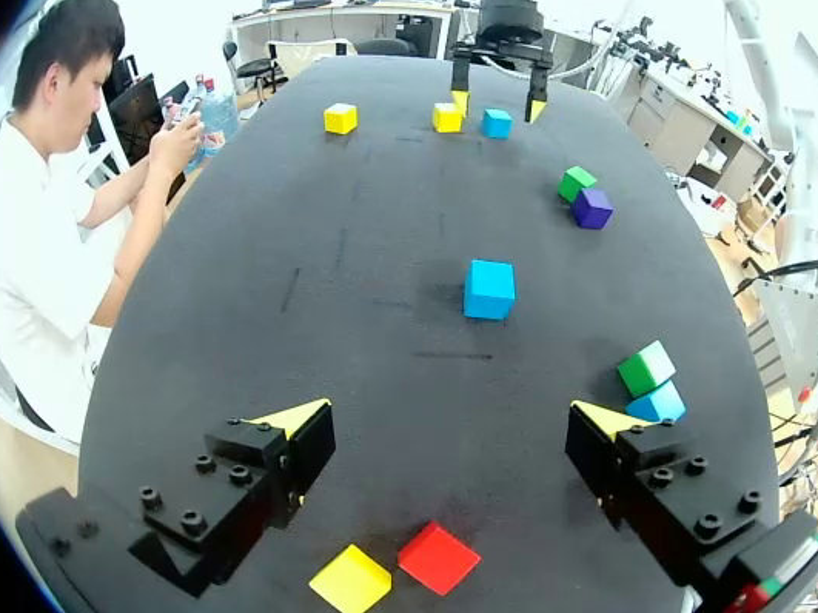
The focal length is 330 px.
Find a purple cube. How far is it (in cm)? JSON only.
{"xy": [590, 210], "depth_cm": 29.8}
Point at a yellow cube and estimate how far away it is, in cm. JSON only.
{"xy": [339, 117], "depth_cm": 34.3}
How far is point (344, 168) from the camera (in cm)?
32.1
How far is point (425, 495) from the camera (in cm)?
16.3
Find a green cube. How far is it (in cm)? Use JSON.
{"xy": [647, 368], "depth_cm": 20.1}
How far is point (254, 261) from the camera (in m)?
0.238
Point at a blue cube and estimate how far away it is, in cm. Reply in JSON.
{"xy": [490, 284], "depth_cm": 22.2}
